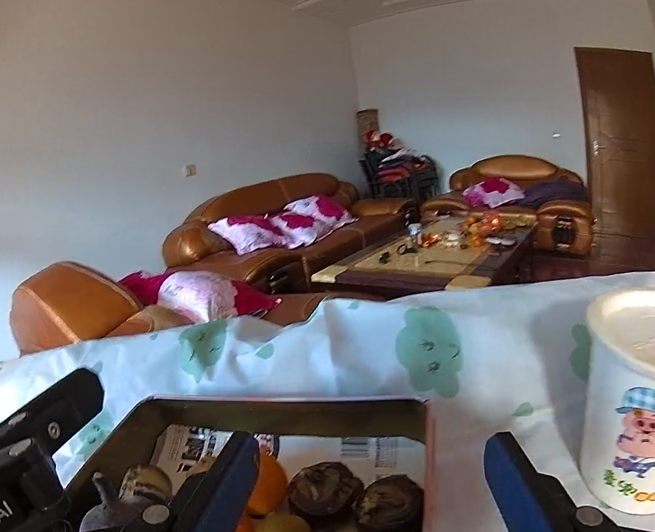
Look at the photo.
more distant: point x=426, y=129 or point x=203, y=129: Point x=426, y=129.
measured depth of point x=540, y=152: 352 cm.
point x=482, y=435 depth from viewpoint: 21 cm.
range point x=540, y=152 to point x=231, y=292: 360 cm.
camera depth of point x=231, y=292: 144 cm.
